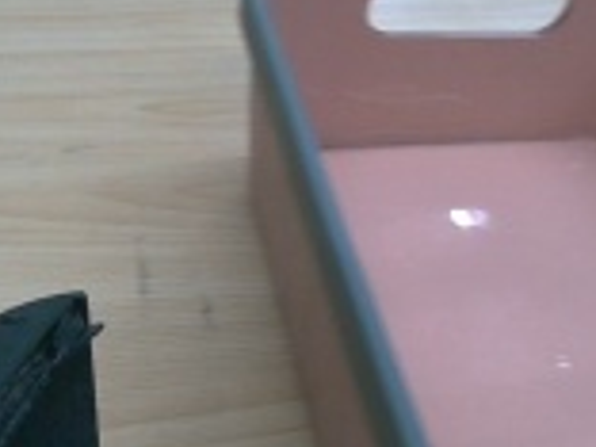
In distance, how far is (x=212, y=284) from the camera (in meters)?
0.291

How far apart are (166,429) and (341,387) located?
0.243ft

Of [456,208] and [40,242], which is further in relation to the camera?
[456,208]

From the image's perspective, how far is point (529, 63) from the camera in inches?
13.69

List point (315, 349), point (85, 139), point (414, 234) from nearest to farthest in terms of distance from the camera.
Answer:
point (315, 349) < point (414, 234) < point (85, 139)

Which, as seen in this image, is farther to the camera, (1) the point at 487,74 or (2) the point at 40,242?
(1) the point at 487,74

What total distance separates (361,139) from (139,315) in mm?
127

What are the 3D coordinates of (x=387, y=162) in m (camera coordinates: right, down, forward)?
(0.037, -0.025, 0.350)

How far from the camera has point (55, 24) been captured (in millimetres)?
404

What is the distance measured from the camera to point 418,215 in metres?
0.328

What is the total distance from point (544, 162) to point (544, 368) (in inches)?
4.56

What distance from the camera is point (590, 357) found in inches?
11.20

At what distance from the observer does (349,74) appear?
0.331 m

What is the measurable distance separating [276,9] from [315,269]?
0.134 meters

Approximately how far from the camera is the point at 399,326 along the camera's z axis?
0.284 m

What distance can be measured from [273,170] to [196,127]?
0.381ft

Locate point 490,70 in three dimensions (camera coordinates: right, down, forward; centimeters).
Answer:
(7.9, -6.2, 34.7)

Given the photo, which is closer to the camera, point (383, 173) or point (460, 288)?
point (460, 288)

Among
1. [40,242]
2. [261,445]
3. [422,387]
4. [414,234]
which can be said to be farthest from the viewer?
[414,234]

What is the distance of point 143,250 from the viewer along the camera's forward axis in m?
0.299

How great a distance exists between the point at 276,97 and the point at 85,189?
0.121m

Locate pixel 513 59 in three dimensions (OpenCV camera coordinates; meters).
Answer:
(0.088, -0.066, 0.346)

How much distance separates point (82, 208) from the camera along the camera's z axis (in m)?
0.312
